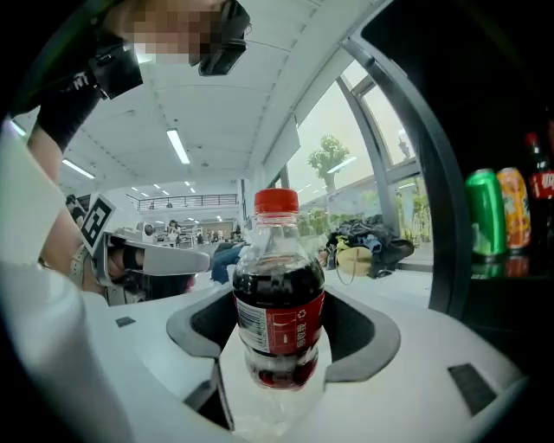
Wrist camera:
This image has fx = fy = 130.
The camera is separated from the point at (x=374, y=139) by seventy-five centimetres.
The range from the camera to the point at (x=384, y=210) is seventy-seven centimetres.
The point at (x=320, y=238) has a depth from the camera of one hundred twenty centimetres.
The point at (x=175, y=148) is farther from the camera than the point at (x=310, y=151) by forty centimetres.
Seen from the camera, the point at (x=351, y=214) lies at a depth of one hundred thirteen centimetres.
As the crow flies, the point at (x=279, y=161) to the point at (x=384, y=210) is two hundred one centimetres.
The distance from the point at (x=175, y=148) to the point at (x=374, y=139) is three hundred eleven centimetres.
Seen from the camera, the point at (x=279, y=161) lies at a depth of two hundred thirty-one centimetres.
